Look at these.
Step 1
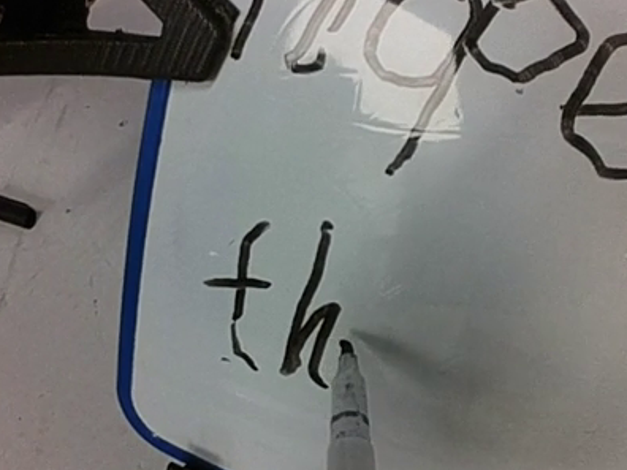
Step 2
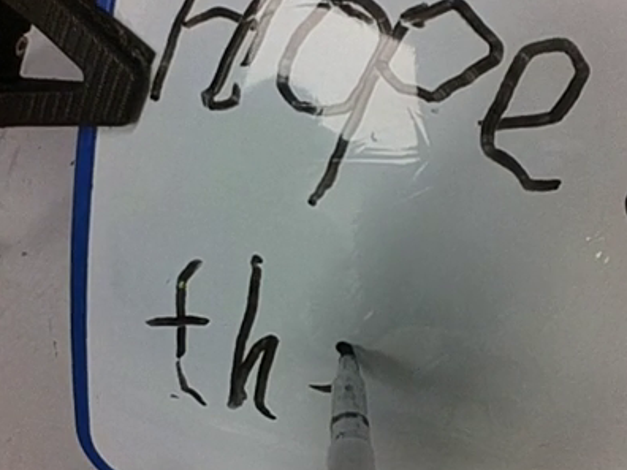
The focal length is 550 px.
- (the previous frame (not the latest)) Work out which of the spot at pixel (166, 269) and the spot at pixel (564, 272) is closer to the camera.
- the spot at pixel (564, 272)
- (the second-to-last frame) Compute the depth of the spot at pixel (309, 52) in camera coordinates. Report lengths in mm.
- I'd estimate 124mm.
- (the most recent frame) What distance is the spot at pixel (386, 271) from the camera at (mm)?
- Estimated at 130mm.
